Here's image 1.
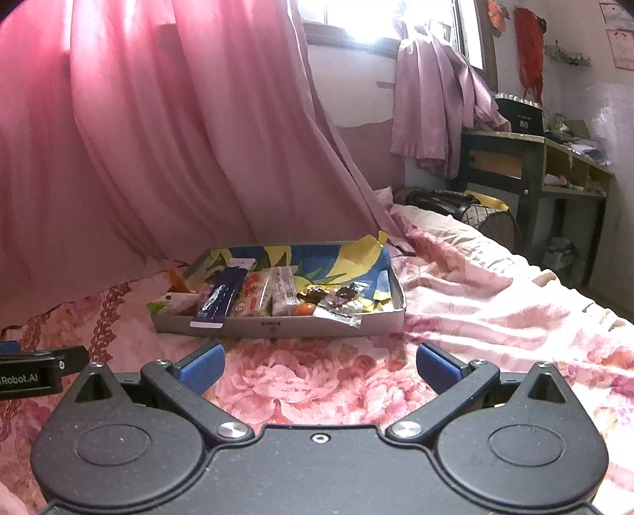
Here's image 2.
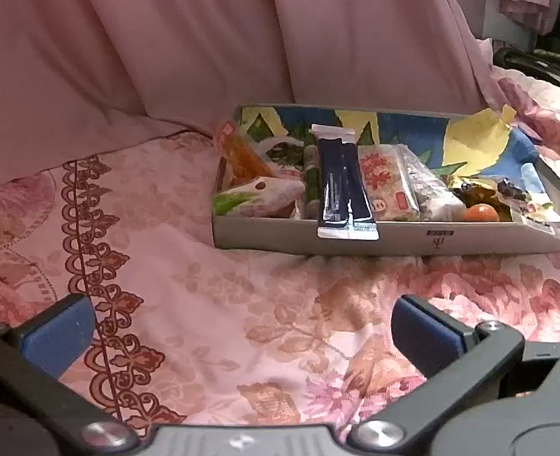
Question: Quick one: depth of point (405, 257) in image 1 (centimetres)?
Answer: 54.4 centimeters.

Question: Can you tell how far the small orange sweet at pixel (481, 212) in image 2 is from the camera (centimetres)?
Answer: 37.7 centimeters, roughly.

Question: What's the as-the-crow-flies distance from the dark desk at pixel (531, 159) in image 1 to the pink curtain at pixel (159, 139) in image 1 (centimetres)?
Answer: approx 95.2 centimeters

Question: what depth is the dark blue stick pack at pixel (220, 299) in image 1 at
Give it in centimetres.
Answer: 38.8 centimeters from the camera.

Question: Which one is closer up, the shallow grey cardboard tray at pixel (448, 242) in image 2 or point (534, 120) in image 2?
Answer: Pretty sure it's the shallow grey cardboard tray at pixel (448, 242) in image 2.

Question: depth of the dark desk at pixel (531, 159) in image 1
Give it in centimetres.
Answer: Roughly 63.1 centimeters.

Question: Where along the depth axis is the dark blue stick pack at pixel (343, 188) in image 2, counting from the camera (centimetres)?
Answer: 38.7 centimeters, roughly.

